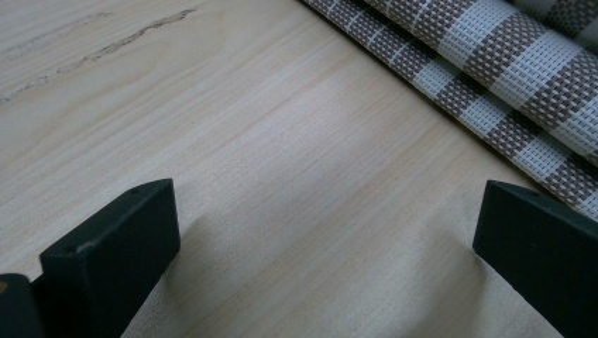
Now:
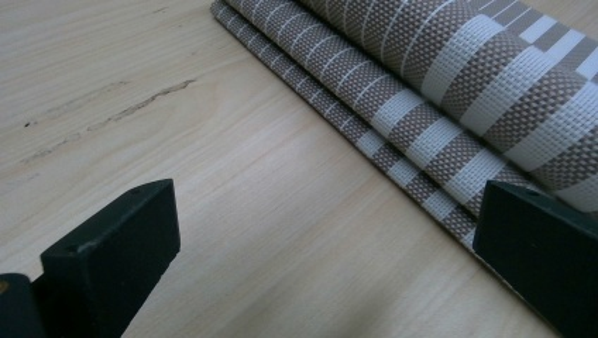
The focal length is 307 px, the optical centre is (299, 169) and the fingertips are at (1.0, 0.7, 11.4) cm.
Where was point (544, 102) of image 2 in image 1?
out of view
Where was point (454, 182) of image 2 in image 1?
[571, 123]
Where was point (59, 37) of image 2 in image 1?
out of view
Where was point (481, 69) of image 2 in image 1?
out of view
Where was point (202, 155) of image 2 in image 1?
[207, 100]
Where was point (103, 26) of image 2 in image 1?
out of view
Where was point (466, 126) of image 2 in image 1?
[589, 40]
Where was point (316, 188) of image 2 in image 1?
[362, 138]
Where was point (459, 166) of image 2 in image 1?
[579, 100]
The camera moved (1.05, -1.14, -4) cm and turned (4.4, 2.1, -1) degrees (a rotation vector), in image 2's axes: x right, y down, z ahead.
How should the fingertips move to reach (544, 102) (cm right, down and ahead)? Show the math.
Match in image 1: out of view, so can't triangulate
Estimated depth ≈ 11.2 cm
Right of the camera ≈ 9.1 cm
Down from the camera ≈ -2.5 cm
From the fingertips = (right, down, depth) - fingertips = (9.1, -2.5, 11.2) - (1.0, 0.7, 11.4) = (8.1, -3.2, -0.2) cm
Between the fingers? no
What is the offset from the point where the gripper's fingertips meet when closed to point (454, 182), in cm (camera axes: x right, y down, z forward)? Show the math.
Match in image 1: (571, 123)
Lens distortion: small
Corrected for the turn = (571, 123) rotated by (-4.4, -2.1, 1) degrees = (550, 152)
Shift in x = 550 - 454 = 96 px
Pixels from centre = 550 - 299 = 251 px
Depth = (focal length * move right - pixels from centre * move ahead) / shift = (307 * 1.05 - 251 * (-4)) / 96 = (322.35 - (-1004)) / 96 = 1326.35 / 96 = 13.8 cm
Right of the camera = (x - centre x) * depth / focal length = (454 - 299) * 13.8 / 307 = 7.0 cm
Down from the camera = (y - centre y) * depth / focal length = (182 - 169) * 13.8 / 307 = 0.6 cm
From the fingertips = (right, down, depth) - fingertips = (7.0, 0.6, 13.8) - (1.0, 0.7, 11.4) = (6.0, -0.1, 2.4) cm
Between the fingers? no
